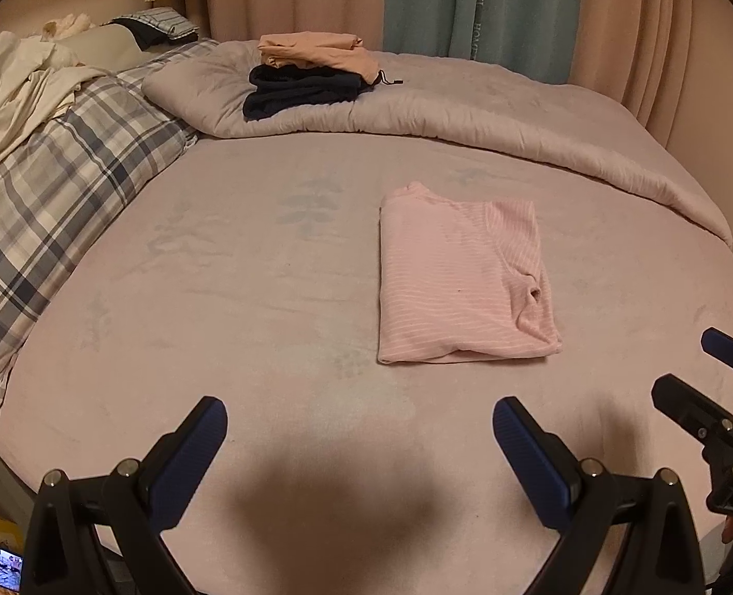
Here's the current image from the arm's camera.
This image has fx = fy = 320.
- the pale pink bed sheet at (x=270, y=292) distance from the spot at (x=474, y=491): 0.289 meters
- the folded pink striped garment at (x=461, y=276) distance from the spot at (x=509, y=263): 0.064 meters
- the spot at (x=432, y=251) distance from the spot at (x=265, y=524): 0.324 meters
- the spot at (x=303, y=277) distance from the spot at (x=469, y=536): 0.310 meters
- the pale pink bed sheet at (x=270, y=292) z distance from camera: 0.350 meters
